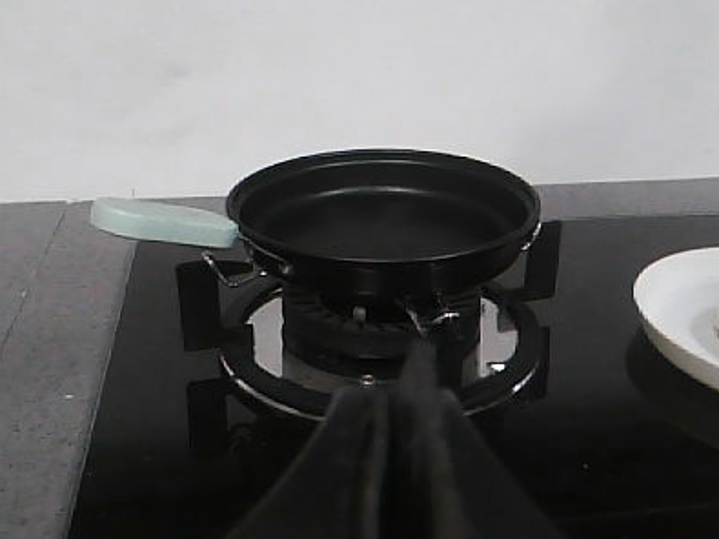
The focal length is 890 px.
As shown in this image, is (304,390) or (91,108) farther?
(91,108)

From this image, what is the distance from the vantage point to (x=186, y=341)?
0.47 meters

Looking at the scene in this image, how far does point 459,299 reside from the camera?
471mm

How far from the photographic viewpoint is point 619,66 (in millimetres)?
742

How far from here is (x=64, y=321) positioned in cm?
54.0

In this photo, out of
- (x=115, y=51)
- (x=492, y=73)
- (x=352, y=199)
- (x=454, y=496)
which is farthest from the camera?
(x=492, y=73)

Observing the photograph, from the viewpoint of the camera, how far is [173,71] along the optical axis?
691 mm

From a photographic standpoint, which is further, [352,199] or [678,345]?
[352,199]

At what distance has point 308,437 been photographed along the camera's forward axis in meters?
0.42

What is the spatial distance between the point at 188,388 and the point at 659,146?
0.50 m

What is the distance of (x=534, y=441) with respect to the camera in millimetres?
421

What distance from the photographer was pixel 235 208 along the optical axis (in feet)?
1.54

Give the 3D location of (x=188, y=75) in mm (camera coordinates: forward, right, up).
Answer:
(694, -132, 150)

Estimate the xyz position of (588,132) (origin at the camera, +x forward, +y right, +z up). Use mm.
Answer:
(765, 199, 119)

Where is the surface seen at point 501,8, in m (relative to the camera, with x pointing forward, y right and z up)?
(0.705, 0.113, 0.209)

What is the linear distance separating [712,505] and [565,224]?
1.083 feet

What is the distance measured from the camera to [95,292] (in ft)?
1.89

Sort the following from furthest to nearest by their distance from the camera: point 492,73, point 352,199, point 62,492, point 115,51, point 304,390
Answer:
point 492,73 → point 115,51 → point 352,199 → point 304,390 → point 62,492

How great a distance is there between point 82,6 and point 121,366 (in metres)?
0.31

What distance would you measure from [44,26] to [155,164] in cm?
12.9

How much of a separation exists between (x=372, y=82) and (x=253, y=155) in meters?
0.11

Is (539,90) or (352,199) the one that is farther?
(539,90)
